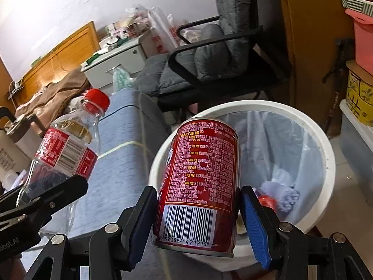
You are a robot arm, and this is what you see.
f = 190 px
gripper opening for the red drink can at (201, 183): 4.7 centimetres
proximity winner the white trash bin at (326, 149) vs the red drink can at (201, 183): the red drink can
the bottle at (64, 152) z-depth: 13.3 centimetres
